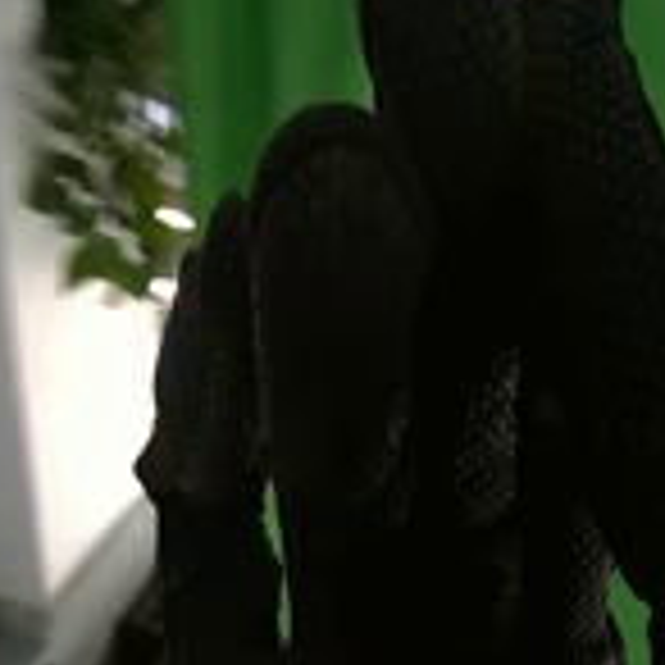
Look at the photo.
Estimate depth: point 343,43. Tell me briefly.
About 1.20 m from the camera.

Estimate depth: point 216,138. Tell me briefly.
About 1.30 m from the camera.

Estimate depth: point 43,252. Tell me briefly.
About 2.58 m from the camera.

